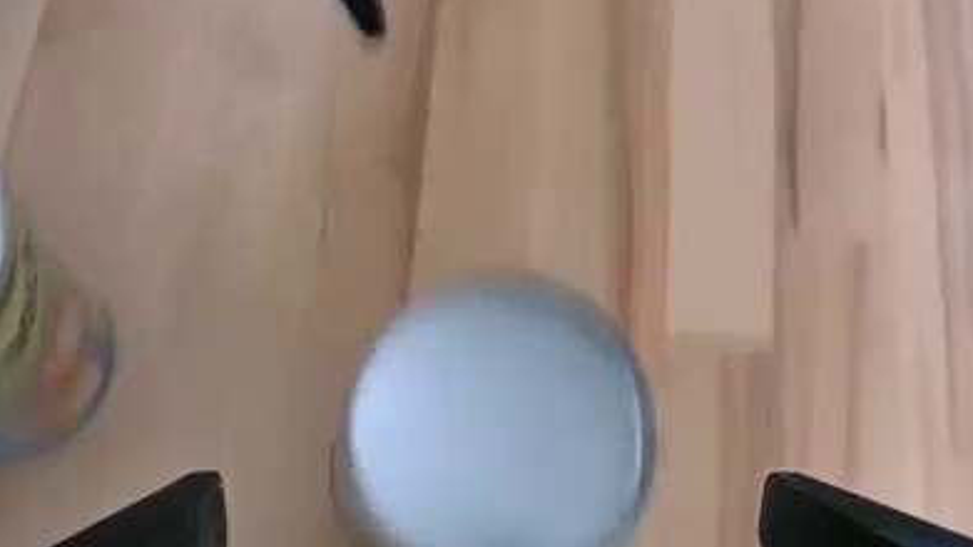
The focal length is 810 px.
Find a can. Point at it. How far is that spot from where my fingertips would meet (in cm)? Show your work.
Where the fingertips would meet: pixel (509, 499), depth: about 10.9 cm
Can: pixel (498, 441), depth: about 17.3 cm
Ahead = object depth - fingertip depth = 17.3 - 10.9 = 6.4 cm
Right of the fingertips: about 0.4 cm
Down from the fingertips: about -0.2 cm
Total distance = sqrt(ahead^2 + right^2 + down^2) = sqrt(6.4^2 + 0.4^2 + (-0.2)^2) = 6.4 cm
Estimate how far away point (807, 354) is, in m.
0.295
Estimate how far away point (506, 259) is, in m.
0.286
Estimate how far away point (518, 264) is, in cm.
28.6
